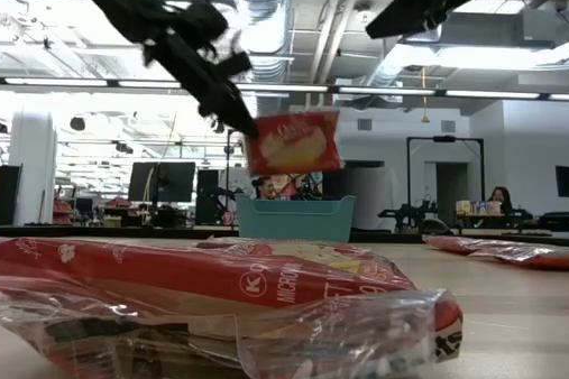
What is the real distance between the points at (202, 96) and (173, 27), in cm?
11.6
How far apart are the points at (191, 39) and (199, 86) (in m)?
0.085
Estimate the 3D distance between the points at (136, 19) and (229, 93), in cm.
17.5
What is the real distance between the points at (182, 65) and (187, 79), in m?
0.021
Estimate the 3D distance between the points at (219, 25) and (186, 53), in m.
0.089
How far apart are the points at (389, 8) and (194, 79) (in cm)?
29.9
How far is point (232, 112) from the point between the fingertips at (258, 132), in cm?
5.7
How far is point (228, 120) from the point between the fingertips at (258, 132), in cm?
5.9
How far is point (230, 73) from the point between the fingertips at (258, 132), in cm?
10.9
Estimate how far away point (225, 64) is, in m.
0.575
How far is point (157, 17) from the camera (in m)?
0.537
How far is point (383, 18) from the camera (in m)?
0.471
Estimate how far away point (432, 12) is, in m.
0.413
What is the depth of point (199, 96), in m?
0.591
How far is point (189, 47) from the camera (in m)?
0.574
